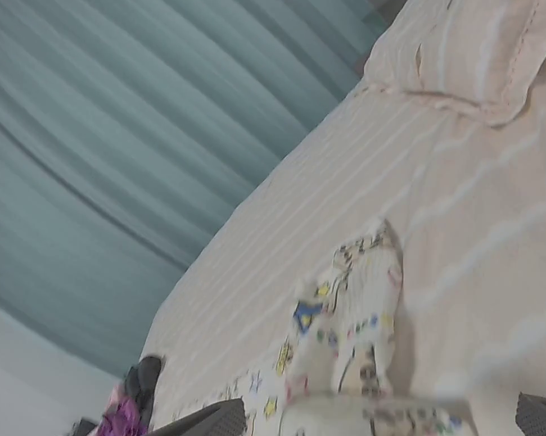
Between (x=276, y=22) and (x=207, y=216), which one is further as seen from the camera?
(x=207, y=216)

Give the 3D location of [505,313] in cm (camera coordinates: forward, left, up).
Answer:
(12.8, -13.5, -5.6)

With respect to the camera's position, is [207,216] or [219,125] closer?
[219,125]

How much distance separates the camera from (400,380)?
164 mm

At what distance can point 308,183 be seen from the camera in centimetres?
65.0

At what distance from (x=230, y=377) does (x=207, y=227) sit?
51.93 inches

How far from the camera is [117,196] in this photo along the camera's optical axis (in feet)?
5.254

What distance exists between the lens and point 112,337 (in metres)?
2.117

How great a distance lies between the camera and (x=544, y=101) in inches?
7.94

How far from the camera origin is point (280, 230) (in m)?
0.597

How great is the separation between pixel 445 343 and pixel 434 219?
12.2 centimetres

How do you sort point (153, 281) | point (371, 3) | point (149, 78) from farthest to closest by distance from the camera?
point (153, 281) > point (149, 78) > point (371, 3)

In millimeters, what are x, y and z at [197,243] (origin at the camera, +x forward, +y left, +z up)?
(1713, 432, -135)

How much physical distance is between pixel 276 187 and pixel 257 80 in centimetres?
70.2

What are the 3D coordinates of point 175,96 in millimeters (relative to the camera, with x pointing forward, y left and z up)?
(1376, 475, 564)

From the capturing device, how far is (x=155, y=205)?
1620 millimetres

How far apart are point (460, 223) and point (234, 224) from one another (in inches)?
37.93

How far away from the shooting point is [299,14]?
122.3cm

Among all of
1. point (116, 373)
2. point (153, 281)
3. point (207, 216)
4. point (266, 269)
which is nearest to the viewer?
point (266, 269)

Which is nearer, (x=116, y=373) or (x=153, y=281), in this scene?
(x=153, y=281)

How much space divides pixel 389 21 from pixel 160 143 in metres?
1.216

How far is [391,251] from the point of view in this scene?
240 mm

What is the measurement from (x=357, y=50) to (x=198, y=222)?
3.918 ft
